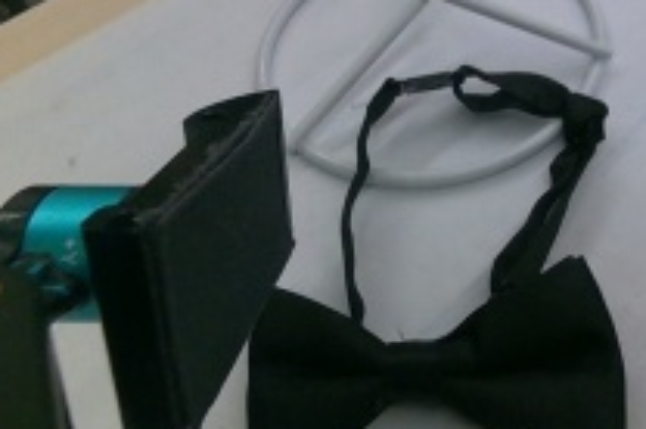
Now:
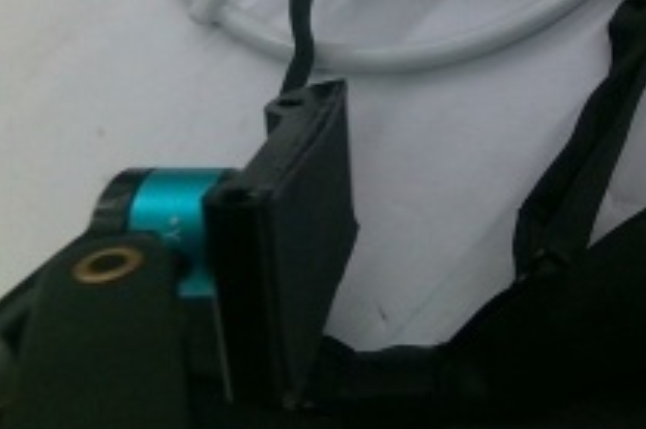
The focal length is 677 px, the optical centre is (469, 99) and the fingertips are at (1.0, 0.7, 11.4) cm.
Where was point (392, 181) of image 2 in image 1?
[412, 254]
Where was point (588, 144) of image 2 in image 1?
[535, 226]
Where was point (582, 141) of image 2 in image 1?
[531, 224]
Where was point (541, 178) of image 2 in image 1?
[506, 247]
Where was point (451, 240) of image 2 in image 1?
[448, 292]
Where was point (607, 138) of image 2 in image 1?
[545, 222]
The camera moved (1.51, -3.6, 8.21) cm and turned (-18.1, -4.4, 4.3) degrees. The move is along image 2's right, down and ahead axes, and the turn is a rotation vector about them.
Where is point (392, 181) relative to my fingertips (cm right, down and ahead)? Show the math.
Same point in image 1: (412, 254)
Lens distortion: small
Corrected for the turn = (412, 254) rotated by (18.1, 4.4, -4.3) degrees = (469, 39)
Parallax in y = 39 - 181 = -142 px
Pixels from centre = 39 - 99 = -60 px
Depth = (focal length · move down - pixels from centre · move ahead) / parallax = (677 · (-3.6) - (-60) · 8.21) / (-142) = (-2437.2 - (-492.6)) / (-142) = -1944.6 / (-142) = 13.7 cm
Right of the camera = (x - centre x) · depth / focal length = (392 - 469) · 13.7 / 677 = -1.6 cm
Down from the camera = (y - centre y) · depth / focal length = (181 - 99) · 13.7 / 677 = 1.7 cm
Offset = (right, down, depth) - fingertips = (-1.6, 1.7, 13.7) - (1.0, 0.7, 11.4) = (-2.6, 1.0, 2.3) cm
Would the fingertips close on that exact spot? no
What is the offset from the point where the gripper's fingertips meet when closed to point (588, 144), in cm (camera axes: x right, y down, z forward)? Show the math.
Same point in image 1: (535, 226)
Lens distortion: small
Corrected for the turn = (535, 226) rotated by (18.1, 4.4, -4.3) degrees = (589, 3)
Parallax in y = 3 - 144 = -141 px
Pixels from centre = 3 - 99 = -96 px
Depth = (focal length · move down - pixels from centre · move ahead) / parallax = (677 · (-3.6) - (-96) · 8.21) / (-141) = (-2437.2 - (-788.16)) / (-141) = -1649.04 / (-141) = 11.7 cm
Right of the camera = (x - centre x) · depth / focal length = (588 - 469) · 11.7 / 677 = 2.1 cm
Down from the camera = (y - centre y) · depth / focal length = (144 - 99) · 11.7 / 677 = 0.8 cm
Offset = (right, down, depth) - fingertips = (2.1, 0.8, 11.7) - (1.0, 0.7, 11.4) = (1.1, 0.1, 0.3) cm
Would the fingertips close on that exact spot? yes
